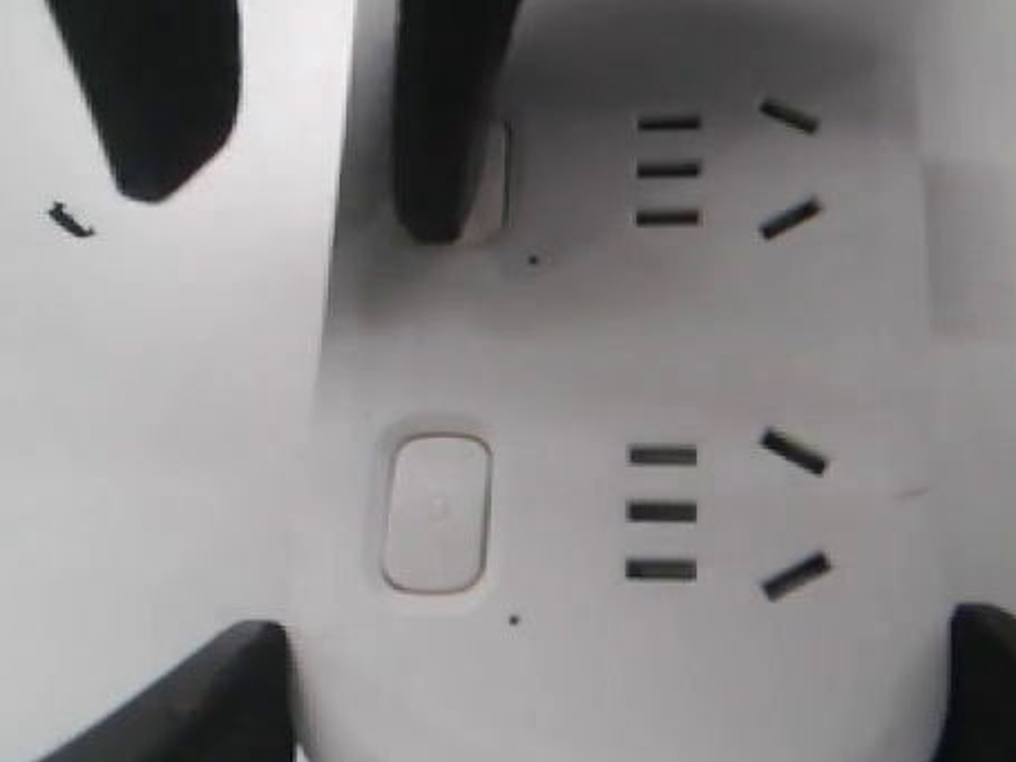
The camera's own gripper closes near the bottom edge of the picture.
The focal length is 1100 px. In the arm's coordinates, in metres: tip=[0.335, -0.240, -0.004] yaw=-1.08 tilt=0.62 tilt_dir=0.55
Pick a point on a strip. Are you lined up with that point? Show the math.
Strip: at (608, 698)
Going straight down, the gripper lands at: (618, 739)
Error right in the image: about 0.000 m
Error up in the image: about 0.004 m
Image right, in the arm's axes = (cos(yaw), sin(yaw)) = (cos(-1.08), sin(-1.08)) = (0.471, -0.882)
Image up, in the arm's axes = (-sin(yaw), cos(yaw)) = (0.882, 0.471)
Move = error right * image right + error up * image up = 0.000 * (0.471, -0.882) + 0.004 * (0.882, 0.471) = (0.004, 0.002) m
Target = tip + move = (0.335, -0.240) + (0.004, 0.002) = (0.339, -0.238) m
Length of the move = sqrt(0.004^2 + 0.002^2) = 0.004 m
Lined up (within 0.02 m)? 0.004 < 0.02, so yes
